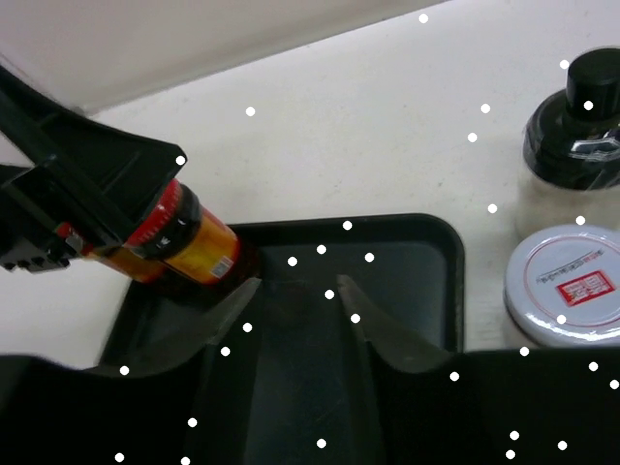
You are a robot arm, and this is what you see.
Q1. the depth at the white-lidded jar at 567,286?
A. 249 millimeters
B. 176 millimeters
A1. B

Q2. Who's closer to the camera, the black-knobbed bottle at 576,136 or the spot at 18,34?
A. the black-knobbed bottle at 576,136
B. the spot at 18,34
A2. A

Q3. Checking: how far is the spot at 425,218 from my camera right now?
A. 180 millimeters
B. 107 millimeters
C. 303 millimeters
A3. C

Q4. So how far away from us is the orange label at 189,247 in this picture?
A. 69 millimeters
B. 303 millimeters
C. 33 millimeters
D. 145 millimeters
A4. B

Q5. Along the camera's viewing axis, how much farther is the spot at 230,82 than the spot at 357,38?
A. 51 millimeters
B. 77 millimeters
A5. B

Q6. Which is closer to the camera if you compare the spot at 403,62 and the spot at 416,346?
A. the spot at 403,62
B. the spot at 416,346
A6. B

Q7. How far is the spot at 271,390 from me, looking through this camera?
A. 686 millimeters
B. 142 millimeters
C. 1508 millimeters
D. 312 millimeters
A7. D

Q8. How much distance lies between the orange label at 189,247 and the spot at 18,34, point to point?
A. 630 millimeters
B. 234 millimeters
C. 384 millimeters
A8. A

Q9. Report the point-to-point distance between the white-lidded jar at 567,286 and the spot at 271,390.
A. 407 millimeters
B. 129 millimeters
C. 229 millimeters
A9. C

